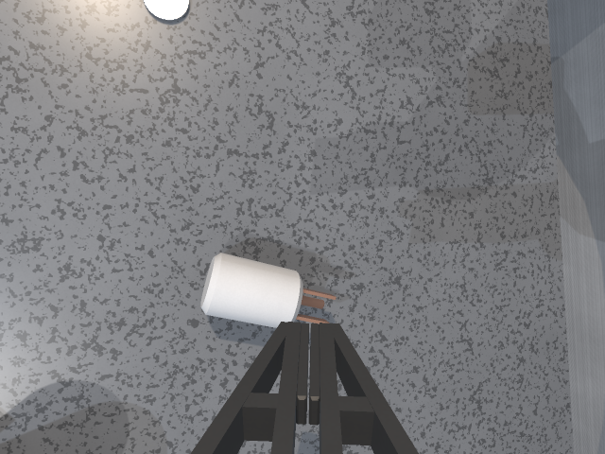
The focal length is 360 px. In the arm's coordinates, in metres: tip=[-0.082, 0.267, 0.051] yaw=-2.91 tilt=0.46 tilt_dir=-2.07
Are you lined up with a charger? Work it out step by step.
Charger: pixel (256, 292)
Going straight down, the gripper lands at: (259, 284)
Offset right in the picture ≈ -0.001 m
Offset up in the picture ≈ -0.004 m
Picture right, in the arm's axes = (cos(yaw), sin(yaw)) = (cos(-2.91), sin(-2.91)) = (-0.973, -0.230)
Picture up, in the arm's axes = (-sin(yaw), cos(yaw)) = (0.230, -0.973)
Move = offset right × picture right + offset up × picture up = -0.001 × (-0.973, -0.230) + (-0.004) × (0.230, -0.973) = (0.000, 0.004) m
Target = tip + move = (-0.082, 0.267) + (0.000, 0.004) = (-0.082, 0.271) m
Length of the move = √(0.000² + 0.004²) = 0.004 m
Lined up (within 0.02 m)? 0.004 < 0.02, so yes
